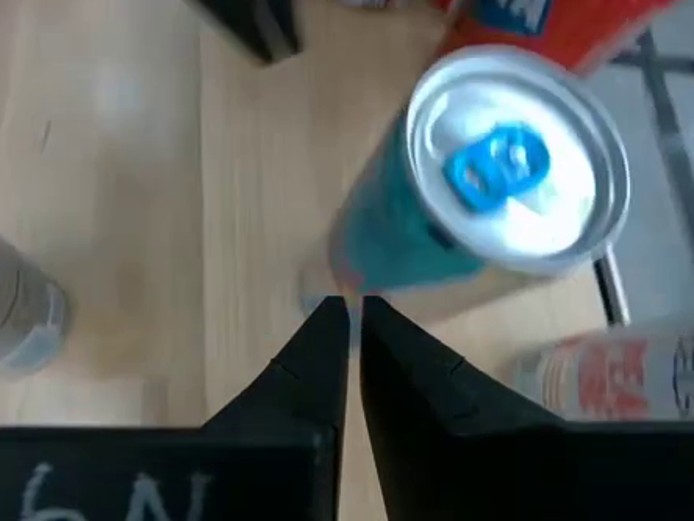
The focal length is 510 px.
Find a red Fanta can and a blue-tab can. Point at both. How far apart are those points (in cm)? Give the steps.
Red Fanta can: pixel (560, 7), depth ≈ 18.1 cm
Blue-tab can: pixel (491, 190), depth ≈ 10.4 cm
Gap across the image ≈ 9.0 cm
Depth gap = 18.1 − 10.4 = 7.7 cm
Straight-line distance = √(gap across the image² + depth gap²) = √(9.0² + 7.7²) = 11.8 cm
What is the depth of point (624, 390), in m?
0.16
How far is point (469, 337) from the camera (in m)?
0.23
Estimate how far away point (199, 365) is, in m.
0.25
